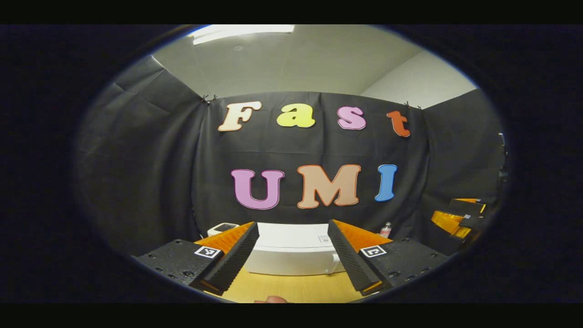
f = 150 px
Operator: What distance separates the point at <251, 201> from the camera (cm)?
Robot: Maybe 74.0 centimetres.
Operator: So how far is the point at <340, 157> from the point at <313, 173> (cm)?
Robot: Close to 17.8 centimetres.
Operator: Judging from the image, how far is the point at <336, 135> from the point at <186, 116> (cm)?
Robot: 92.3 centimetres
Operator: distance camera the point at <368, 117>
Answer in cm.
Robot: Somewhere near 77.6 centimetres.
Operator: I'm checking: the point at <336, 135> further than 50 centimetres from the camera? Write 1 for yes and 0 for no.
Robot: 1
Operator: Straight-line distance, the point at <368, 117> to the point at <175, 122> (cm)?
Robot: Straight line: 118.1 centimetres.
